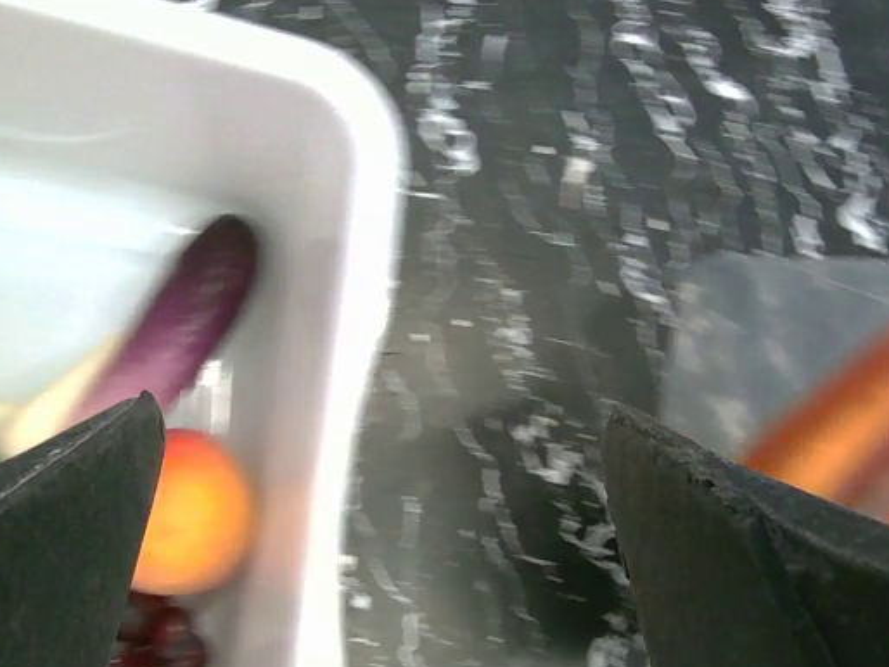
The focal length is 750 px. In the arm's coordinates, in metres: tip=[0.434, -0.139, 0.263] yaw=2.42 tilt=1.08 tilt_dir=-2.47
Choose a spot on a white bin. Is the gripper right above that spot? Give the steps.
White bin: at (47, 114)
Going straight down, the gripper lands at: (242, 440)
Offset right in the image: about -0.094 m
Offset up in the image: about 0.141 m
Image right, in the arm's axes = (cos(yaw), sin(yaw)) = (cos(2.42), sin(2.42)) = (-0.751, 0.661)
Image up, in the arm's axes = (-sin(yaw), cos(yaw)) = (-0.661, -0.751)
Move = offset right * image right + offset up * image up = -0.094 * (-0.751, 0.661) + 0.141 * (-0.661, -0.751) = (-0.023, -0.168) m
Target = tip + move = (0.434, -0.139) + (-0.023, -0.168) = (0.411, -0.307) m
Length of the move = sqrt((-0.023)^2 + (-0.168)^2) = 0.170 m
Lined up (within 0.02 m)? 0.170 >= 0.02, so no
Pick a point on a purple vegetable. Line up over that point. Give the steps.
Purple vegetable: at (189, 317)
Going straight down, the gripper lands at: (242, 440)
Offset right in the image: about -0.029 m
Offset up in the image: about 0.057 m
Image right, in the arm's axes = (cos(yaw), sin(yaw)) = (cos(2.42), sin(2.42)) = (-0.751, 0.661)
Image up, in the arm's axes = (-sin(yaw), cos(yaw)) = (-0.661, -0.751)
Move = offset right * image right + offset up * image up = -0.029 * (-0.751, 0.661) + 0.057 * (-0.661, -0.751) = (-0.016, -0.062) m
Target = tip + move = (0.434, -0.139) + (-0.016, -0.062) = (0.418, -0.201) m
Length of the move = sqrt((-0.016)^2 + (-0.062)^2) = 0.064 m
Lined up before the move (within 0.02 m)? 0.064 >= 0.02, so no
